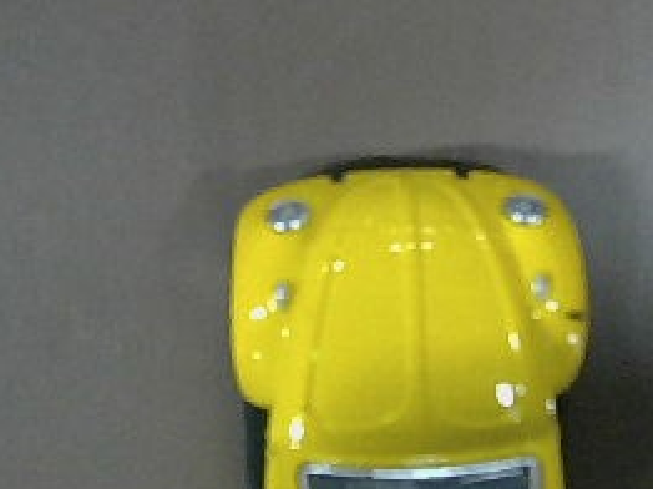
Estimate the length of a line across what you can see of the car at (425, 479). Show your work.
Real span ≈ 3.7 cm
Edges: (262, 479), (562, 479)
Apparent span = 562 - 262 = 300 px
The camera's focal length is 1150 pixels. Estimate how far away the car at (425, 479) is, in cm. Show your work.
Distance = focal length × real span / apparent span = 1150 × 3.7 / 300 = 14.2 cm
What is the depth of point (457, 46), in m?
0.171
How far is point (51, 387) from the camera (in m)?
0.177
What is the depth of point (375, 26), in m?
0.170
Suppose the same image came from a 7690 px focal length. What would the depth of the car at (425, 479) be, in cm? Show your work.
Distance = focal length × real span / apparent span = 7690 × 3.7 / 300 = 94.8 cm
